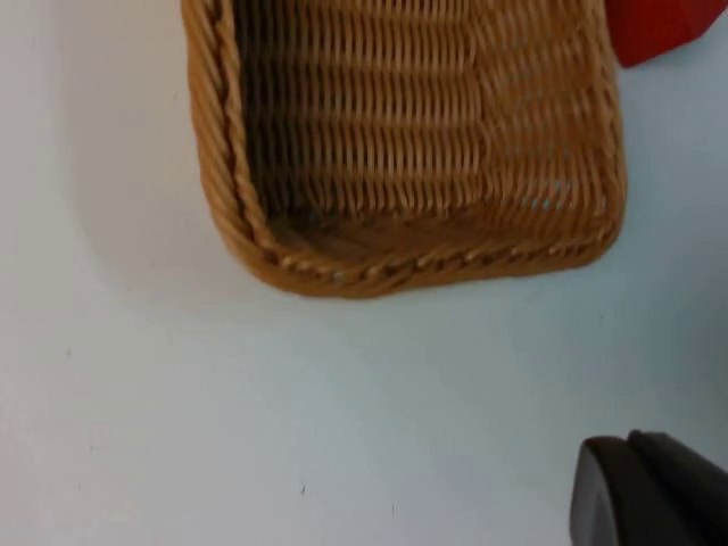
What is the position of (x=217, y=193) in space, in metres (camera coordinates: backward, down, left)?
(-0.223, -0.029, 0.048)

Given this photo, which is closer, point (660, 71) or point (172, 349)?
point (172, 349)

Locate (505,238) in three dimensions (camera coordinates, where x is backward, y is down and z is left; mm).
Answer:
(-296, -20, -58)

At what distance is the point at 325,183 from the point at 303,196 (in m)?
0.012

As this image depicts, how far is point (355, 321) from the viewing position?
0.315 metres

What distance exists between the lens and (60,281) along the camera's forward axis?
0.821ft

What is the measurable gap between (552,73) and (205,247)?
0.182 m

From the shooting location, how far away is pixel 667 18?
39.9cm

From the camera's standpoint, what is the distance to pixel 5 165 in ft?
0.802

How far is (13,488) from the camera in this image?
23.6cm

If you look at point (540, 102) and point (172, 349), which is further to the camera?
point (540, 102)

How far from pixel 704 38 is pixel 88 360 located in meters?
0.454

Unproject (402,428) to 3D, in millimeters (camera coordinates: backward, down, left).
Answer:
(-322, 66, -16)

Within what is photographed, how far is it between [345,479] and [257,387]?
58 mm

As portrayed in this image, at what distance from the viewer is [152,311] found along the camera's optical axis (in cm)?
26.6

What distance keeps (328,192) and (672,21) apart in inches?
9.36

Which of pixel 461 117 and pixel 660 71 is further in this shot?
pixel 660 71

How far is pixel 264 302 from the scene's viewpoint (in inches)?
11.47

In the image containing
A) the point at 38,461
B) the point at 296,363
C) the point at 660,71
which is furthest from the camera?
the point at 660,71

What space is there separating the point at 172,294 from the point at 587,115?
20.1 centimetres

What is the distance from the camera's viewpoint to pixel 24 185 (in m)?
0.247

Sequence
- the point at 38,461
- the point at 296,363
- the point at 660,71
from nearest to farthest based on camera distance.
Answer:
1. the point at 38,461
2. the point at 296,363
3. the point at 660,71

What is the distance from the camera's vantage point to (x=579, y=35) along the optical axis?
323 mm
